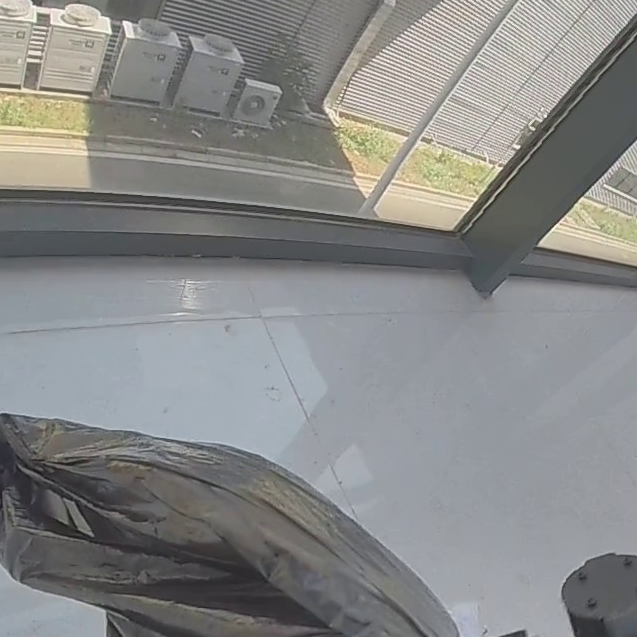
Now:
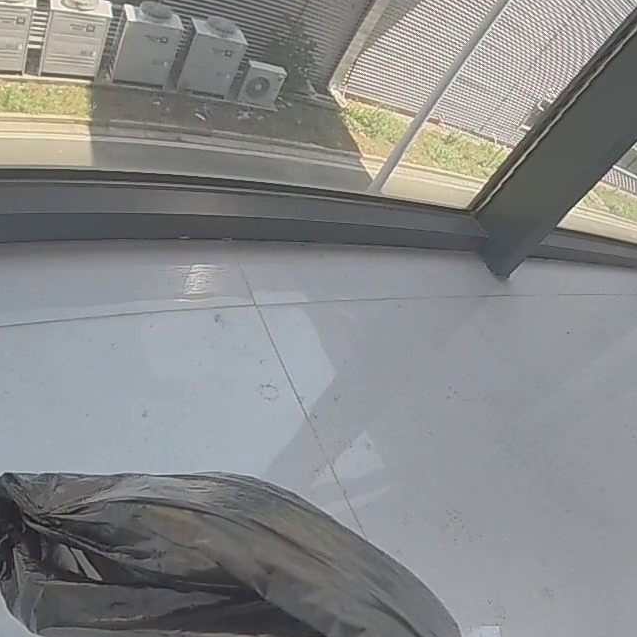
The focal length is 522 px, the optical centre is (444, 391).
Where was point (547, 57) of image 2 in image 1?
[530, 85]
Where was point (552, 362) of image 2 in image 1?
[533, 370]
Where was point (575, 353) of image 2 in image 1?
[555, 362]
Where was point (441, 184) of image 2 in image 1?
[432, 203]
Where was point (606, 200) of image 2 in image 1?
[594, 218]
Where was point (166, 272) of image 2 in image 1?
[165, 286]
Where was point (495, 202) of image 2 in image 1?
[483, 221]
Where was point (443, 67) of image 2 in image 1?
[432, 95]
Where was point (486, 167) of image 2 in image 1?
[477, 185]
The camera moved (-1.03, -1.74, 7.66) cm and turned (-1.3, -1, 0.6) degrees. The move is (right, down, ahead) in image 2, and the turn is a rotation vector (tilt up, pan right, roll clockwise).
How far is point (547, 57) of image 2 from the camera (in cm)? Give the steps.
Match in image 1: (530, 85)
Lens distortion: too large to triangulate
Estimated depth ~ 92.0 cm
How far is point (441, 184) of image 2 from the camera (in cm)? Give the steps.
Match in image 1: (432, 203)
Lens distortion: too large to triangulate
Estimated depth ~ 112.2 cm
